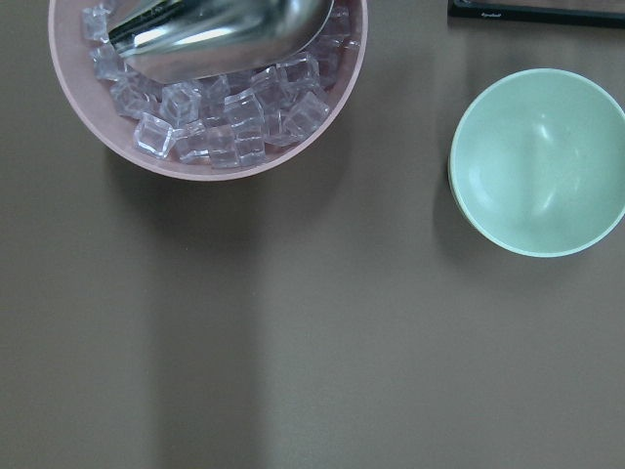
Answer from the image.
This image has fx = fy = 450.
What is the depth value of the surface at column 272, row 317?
The surface at column 272, row 317 sits about 0.382 m away.
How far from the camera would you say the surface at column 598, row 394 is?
About 0.382 m from the camera.
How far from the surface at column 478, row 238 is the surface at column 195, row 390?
Roughly 0.271 m in a straight line.
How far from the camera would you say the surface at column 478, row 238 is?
The depth is 0.383 m.
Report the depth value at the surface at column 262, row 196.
Its depth is about 0.382 m.
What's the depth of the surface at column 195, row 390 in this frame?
The depth is 0.381 m.
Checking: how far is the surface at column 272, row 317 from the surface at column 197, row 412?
It comes to 0.103 m.
